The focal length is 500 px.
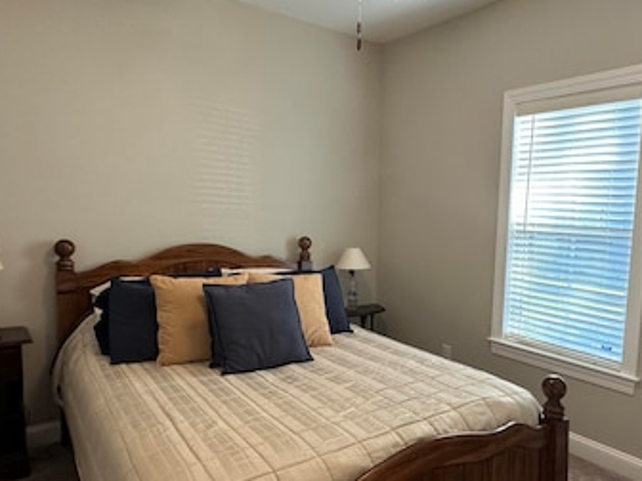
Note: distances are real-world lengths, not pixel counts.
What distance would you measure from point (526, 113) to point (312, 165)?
1595 mm

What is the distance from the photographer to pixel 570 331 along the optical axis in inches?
107

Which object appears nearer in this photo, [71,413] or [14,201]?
[71,413]

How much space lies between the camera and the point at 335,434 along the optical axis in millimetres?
1655

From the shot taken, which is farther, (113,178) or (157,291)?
(113,178)

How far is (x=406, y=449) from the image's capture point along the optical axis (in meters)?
1.57

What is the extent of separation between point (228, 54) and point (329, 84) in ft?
2.60

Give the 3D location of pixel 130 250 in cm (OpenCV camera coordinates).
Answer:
(-112, 7, 321)

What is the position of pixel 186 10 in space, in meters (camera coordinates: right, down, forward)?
(-0.80, -1.42, 3.31)

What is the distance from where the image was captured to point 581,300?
2.66m

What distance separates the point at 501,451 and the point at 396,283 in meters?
2.28

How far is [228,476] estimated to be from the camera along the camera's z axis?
143 centimetres

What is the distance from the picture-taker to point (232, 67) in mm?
3476

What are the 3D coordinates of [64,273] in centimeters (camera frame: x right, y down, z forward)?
(-139, 20, 298)

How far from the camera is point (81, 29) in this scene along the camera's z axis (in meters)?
3.04

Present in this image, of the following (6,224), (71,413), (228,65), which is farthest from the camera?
(228,65)

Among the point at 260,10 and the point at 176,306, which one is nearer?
the point at 176,306

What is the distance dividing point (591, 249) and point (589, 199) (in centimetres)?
28

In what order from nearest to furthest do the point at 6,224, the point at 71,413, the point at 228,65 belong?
the point at 71,413
the point at 6,224
the point at 228,65

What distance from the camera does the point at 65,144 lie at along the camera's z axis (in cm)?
302

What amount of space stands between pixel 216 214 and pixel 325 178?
2.96 ft

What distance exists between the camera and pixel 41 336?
3.03 m

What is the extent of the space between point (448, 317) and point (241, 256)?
5.02ft
